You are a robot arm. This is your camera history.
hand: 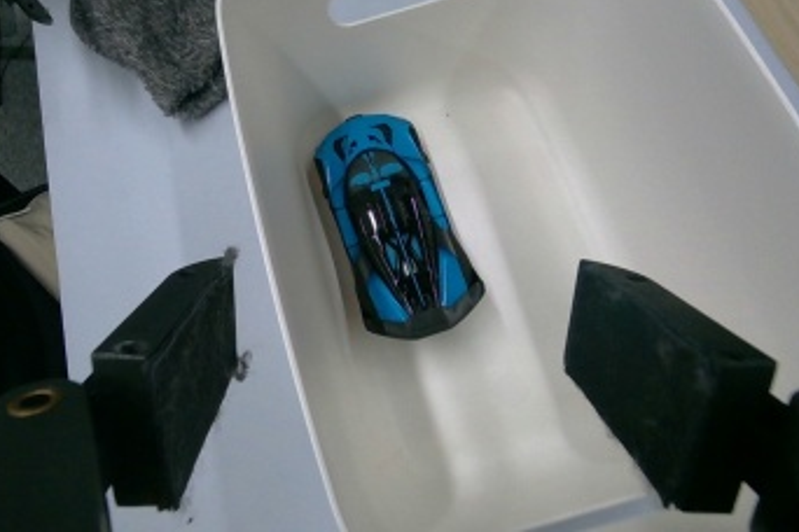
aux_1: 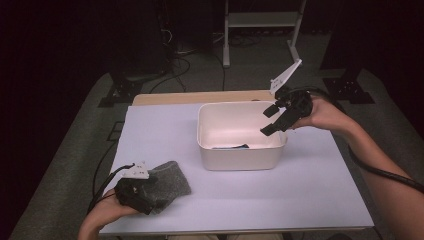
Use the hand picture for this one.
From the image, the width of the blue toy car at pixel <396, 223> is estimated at 6.3 centimeters.
